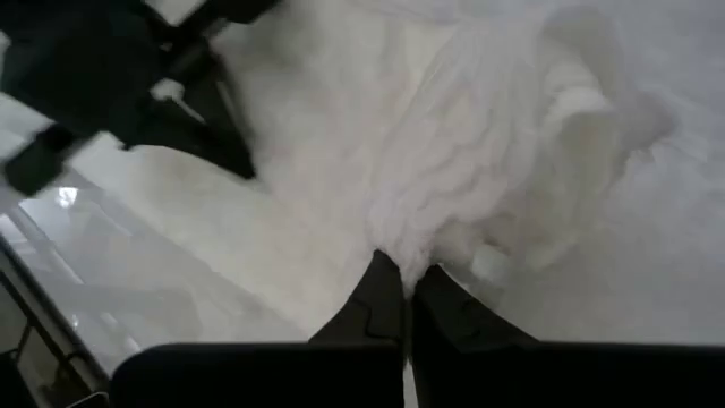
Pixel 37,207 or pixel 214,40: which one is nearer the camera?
Pixel 214,40 is in front.

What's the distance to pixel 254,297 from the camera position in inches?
It's 10.5 in away.

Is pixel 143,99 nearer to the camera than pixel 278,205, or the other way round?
It's pixel 143,99.

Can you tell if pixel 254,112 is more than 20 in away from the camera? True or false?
False.

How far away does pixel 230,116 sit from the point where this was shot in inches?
The depth is 9.0 in.

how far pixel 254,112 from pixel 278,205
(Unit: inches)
The distance is about 2.7 in.

